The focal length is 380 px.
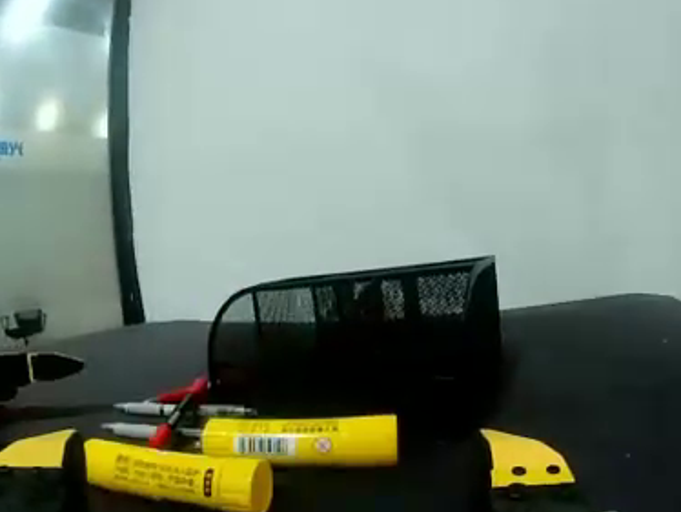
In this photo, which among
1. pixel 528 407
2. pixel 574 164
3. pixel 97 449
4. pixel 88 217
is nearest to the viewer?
pixel 97 449

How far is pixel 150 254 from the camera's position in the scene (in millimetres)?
1010

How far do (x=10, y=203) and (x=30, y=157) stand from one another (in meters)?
0.15

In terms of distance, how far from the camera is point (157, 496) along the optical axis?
0.15 metres

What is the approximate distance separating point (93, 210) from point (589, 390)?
1.21 meters

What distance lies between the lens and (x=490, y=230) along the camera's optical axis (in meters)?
0.58

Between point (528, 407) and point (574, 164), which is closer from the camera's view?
point (528, 407)

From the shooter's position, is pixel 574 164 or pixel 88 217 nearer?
pixel 574 164

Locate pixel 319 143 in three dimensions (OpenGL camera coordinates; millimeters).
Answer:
(-37, 217, -721)

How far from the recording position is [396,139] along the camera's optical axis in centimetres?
64.8

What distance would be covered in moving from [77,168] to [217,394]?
98.6 cm

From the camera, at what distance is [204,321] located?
2.978ft

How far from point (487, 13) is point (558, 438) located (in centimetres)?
64.3

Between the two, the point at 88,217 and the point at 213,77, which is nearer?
the point at 213,77

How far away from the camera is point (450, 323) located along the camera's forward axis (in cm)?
27.6

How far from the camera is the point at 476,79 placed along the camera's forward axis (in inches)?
22.35

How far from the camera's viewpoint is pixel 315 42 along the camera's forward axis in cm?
70.9

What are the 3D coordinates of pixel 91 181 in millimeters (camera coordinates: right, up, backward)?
(-744, 233, -981)

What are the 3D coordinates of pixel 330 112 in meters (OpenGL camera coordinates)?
(-0.014, 0.275, -0.706)

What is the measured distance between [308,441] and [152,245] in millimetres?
972

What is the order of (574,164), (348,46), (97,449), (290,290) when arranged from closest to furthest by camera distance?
(97,449)
(290,290)
(574,164)
(348,46)

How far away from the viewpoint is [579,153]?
1.635ft

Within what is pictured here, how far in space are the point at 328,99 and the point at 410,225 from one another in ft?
0.95
